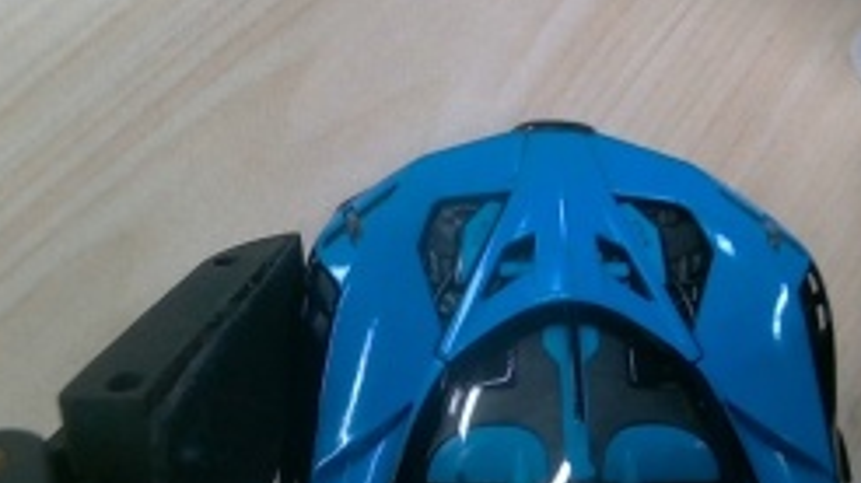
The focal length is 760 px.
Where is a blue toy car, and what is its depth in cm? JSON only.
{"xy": [565, 481], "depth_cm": 7.4}
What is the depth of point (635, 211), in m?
0.090
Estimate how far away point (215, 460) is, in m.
0.069
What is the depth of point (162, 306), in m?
0.074
